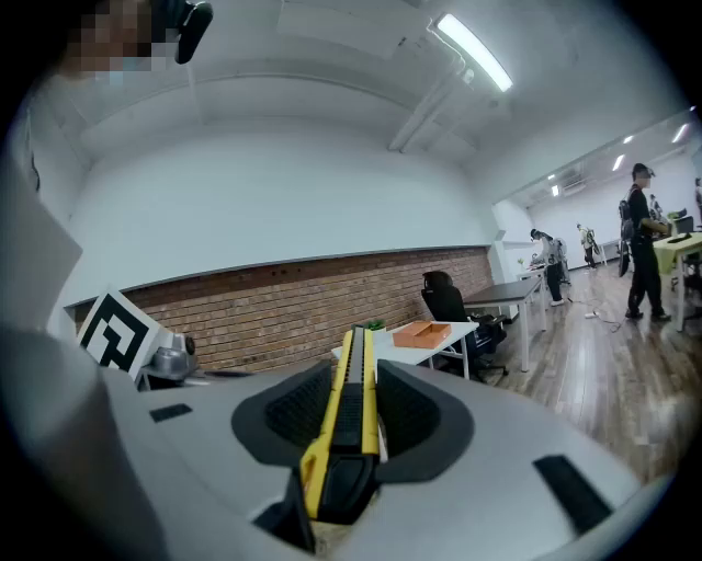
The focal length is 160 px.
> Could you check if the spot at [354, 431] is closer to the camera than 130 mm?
Yes
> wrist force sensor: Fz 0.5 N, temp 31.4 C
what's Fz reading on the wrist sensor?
0.5 N
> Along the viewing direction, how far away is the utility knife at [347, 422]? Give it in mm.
Roughly 82 mm
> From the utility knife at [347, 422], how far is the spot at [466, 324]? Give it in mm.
Roughly 1129 mm
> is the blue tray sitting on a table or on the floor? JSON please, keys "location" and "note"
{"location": "table", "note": "the tray is orange, not blue"}
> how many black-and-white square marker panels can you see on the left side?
Just one
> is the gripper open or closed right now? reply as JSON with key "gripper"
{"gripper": "closed"}
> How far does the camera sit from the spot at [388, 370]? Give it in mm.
Roughly 92 mm
